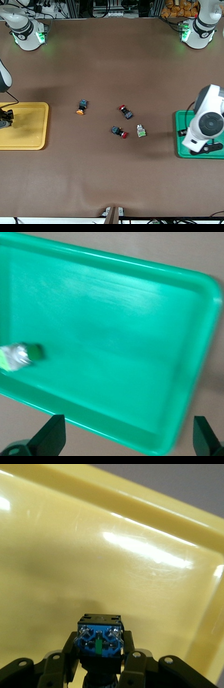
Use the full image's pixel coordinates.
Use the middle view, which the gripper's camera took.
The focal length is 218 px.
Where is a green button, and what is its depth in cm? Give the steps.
Location: (15, 356)
Endpoints: (16, 343), (21, 368)
Size in pixels = √((21 − 16)² + (368 − 343)²) = 25 px
Real size ≈ 3.9 cm
Distance from the camera = focal length × real size / size in pixels = 218 × 3.9 / 25 = 34.0 cm
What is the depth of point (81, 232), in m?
0.268
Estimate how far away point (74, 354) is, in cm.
32.4
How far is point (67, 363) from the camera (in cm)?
33.3
